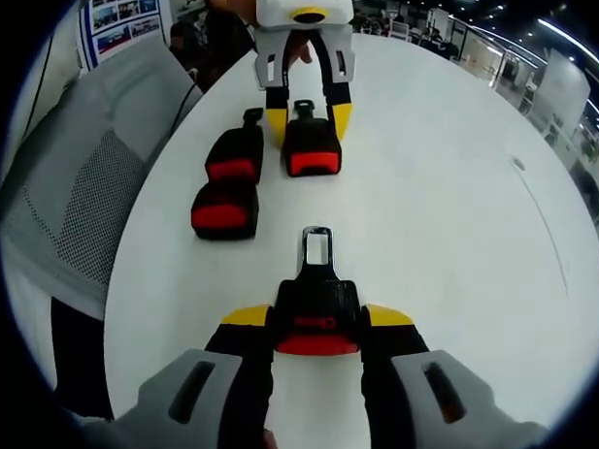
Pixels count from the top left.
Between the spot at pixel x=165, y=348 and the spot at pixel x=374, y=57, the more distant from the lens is the spot at pixel x=374, y=57.
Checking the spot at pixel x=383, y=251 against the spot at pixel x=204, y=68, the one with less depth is the spot at pixel x=383, y=251.
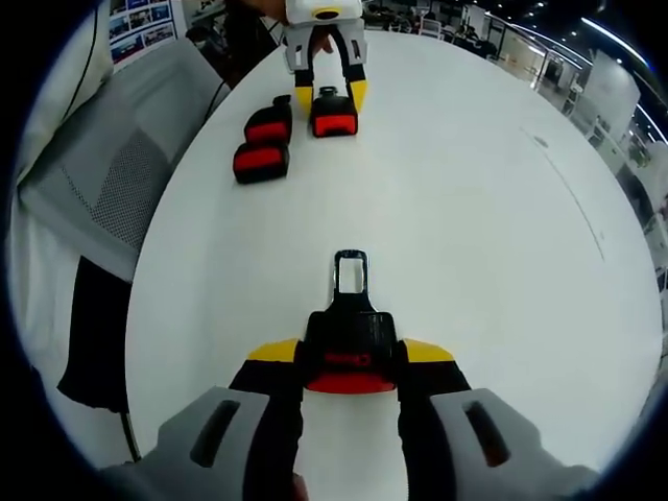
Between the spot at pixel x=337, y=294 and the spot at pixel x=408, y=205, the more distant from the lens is the spot at pixel x=408, y=205.
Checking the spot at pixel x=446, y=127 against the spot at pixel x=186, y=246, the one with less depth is the spot at pixel x=186, y=246.
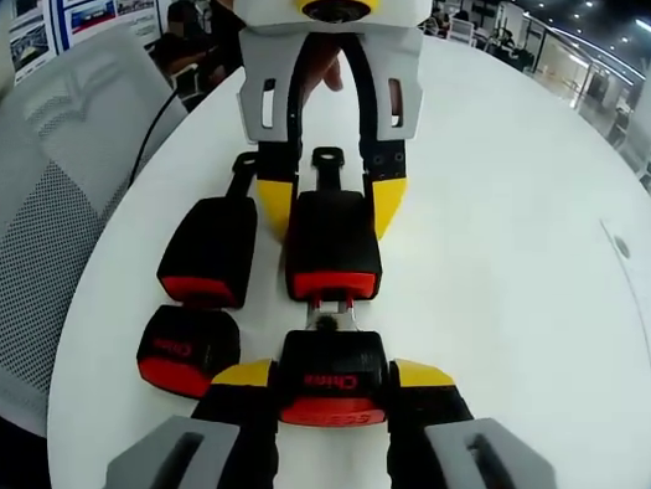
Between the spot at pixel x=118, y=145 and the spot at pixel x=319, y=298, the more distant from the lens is the spot at pixel x=118, y=145.
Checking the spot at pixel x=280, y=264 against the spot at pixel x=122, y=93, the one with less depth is the spot at pixel x=280, y=264.
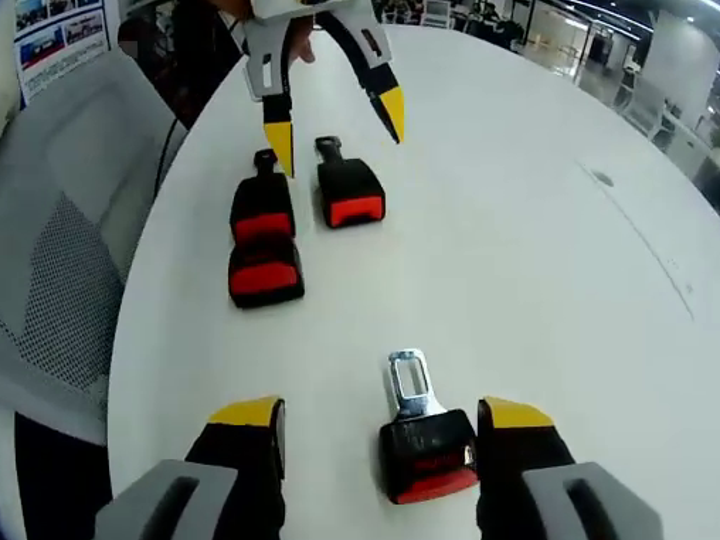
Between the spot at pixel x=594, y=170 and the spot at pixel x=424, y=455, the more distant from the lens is the spot at pixel x=594, y=170.
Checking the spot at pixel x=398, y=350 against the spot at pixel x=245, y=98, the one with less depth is the spot at pixel x=398, y=350.
